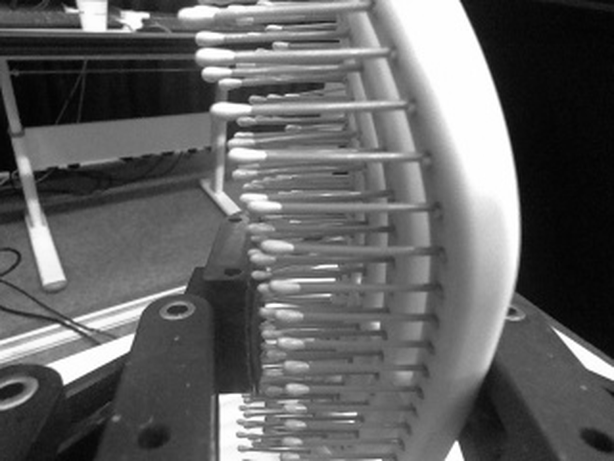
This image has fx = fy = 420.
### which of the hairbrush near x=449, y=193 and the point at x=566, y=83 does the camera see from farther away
the point at x=566, y=83

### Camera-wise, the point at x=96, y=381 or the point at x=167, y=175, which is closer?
the point at x=96, y=381

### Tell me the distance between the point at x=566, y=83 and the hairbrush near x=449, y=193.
119.0cm

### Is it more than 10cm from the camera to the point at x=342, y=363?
nope

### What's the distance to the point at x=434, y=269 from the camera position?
6.4cm

